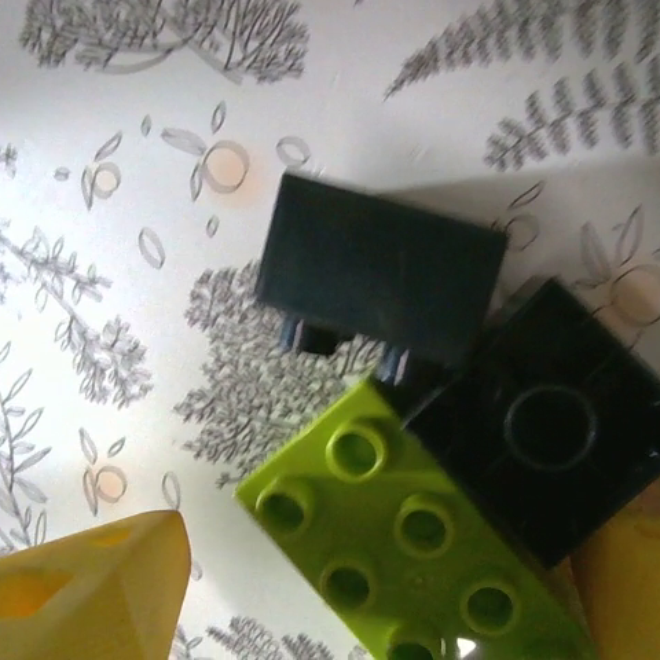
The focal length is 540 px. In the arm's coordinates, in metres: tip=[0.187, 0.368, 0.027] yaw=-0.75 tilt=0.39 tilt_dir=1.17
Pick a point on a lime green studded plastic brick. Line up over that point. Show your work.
Lime green studded plastic brick: pixel (404, 543)
Where the gripper would land: (380, 534)
Error right in the picture ≈ 0.006 m
Error up in the picture ≈ 0.003 m
Picture right, in the arm's axes = (cos(yaw), sin(yaw)) = (cos(-0.75), sin(-0.75)) = (0.732, -0.682)
Picture up, in the arm's axes = (-sin(yaw), cos(yaw)) = (0.682, 0.732)
Move = error right * picture right + error up * picture up = 0.006 * (0.732, -0.682) + 0.003 * (0.682, 0.732) = (0.006, -0.002) m
Goal = tip + move = (0.187, 0.368) + (0.006, -0.002) = (0.193, 0.366) m
Length of the move = sqrt(0.006^2 + (-0.002)^2) = 0.006 m
Lined up before the move (within 0.02 m)? 0.006 < 0.02, so yes
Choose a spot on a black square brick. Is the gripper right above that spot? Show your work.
Black square brick: pixel (556, 433)
Where the gripper would land: (380, 534)
Error right in the picture ≈ 0.028 m
Error up in the picture ≈ 0.020 m
Picture right, in the arm's axes = (cos(yaw), sin(yaw)) = (cos(-0.75), sin(-0.75)) = (0.732, -0.682)
Picture up, in the arm's axes = (-sin(yaw), cos(yaw)) = (0.682, 0.732)
Move = error right * picture right + error up * picture up = 0.028 * (0.732, -0.682) + 0.020 * (0.682, 0.732) = (0.034, -0.004) m
Goal = tip + move = (0.187, 0.368) + (0.034, -0.004) = (0.221, 0.364) m
Length of the move = sqrt(0.034^2 + (-0.004)^2) = 0.034 m
Lined up (within 0.02 m)? 0.034 >= 0.02, so no
